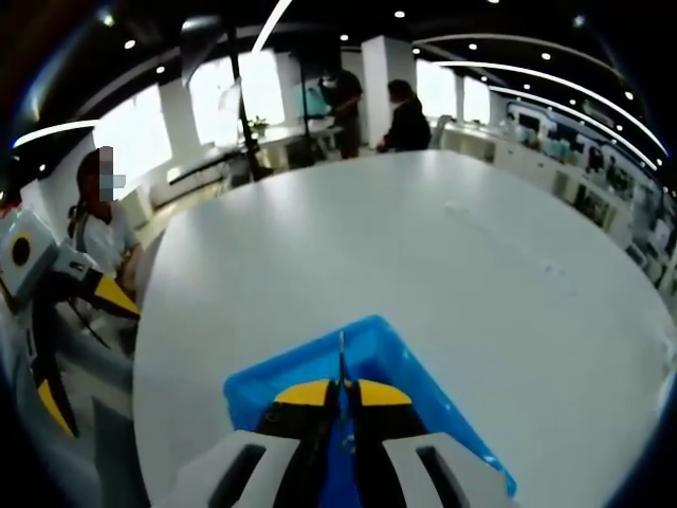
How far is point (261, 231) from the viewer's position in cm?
37.7

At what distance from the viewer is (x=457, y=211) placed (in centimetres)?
39.0

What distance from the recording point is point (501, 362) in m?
0.164

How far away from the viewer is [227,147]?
2.044 feet

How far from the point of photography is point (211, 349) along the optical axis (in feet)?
0.657

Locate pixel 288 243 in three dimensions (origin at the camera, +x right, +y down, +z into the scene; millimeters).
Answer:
(-81, -41, 337)

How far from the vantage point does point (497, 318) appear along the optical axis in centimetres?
20.3

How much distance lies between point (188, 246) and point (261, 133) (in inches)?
100.83

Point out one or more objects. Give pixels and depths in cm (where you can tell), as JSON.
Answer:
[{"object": "tweezers", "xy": [341, 354]}, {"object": "container", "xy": [402, 349], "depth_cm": 13.5}]

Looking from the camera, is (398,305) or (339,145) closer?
(398,305)

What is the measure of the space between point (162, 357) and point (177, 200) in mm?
4236

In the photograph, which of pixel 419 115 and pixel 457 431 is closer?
pixel 457 431

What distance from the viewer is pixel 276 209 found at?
1.446ft

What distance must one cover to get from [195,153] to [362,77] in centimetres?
315.0

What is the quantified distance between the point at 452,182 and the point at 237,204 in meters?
0.558

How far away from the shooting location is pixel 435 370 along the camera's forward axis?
172 mm

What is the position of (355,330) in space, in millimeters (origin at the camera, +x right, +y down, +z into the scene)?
(11, 44, 159)

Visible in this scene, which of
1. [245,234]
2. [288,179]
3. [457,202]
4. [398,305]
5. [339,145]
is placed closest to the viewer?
[398,305]
